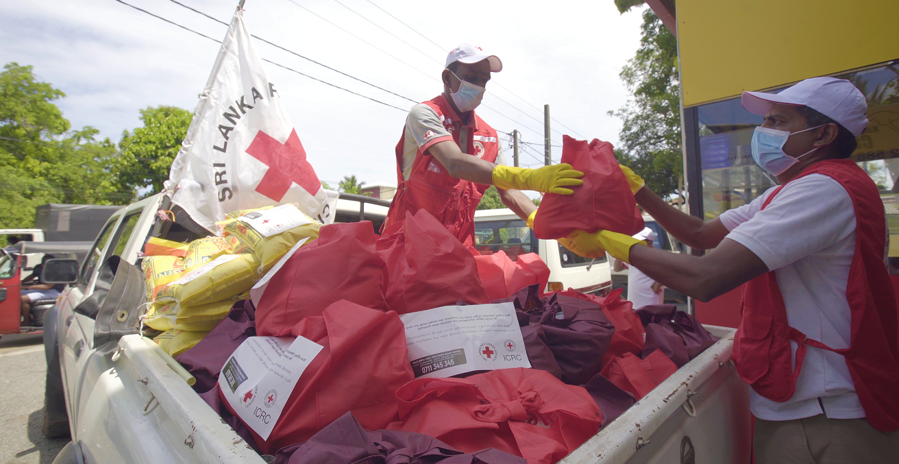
Input: How far apart, point to point, are the yellow rubber glove at pixel (538, 178) and the maroon cloth bag at pixel (323, 278) in feet?
Output: 2.3 feet
Input: Which of the two, the red cloth bag at pixel (343, 374) or the white baseball cap at pixel (818, 101), is further from the camera?
Output: the white baseball cap
Input: Depth of the yellow rubber glove at pixel (538, 178) from the viewer in feet?
Output: 5.3 feet
Input: Could you estimate how far the printed sack of food at pixel (213, 281) is from the camera in feet?
Output: 5.5 feet
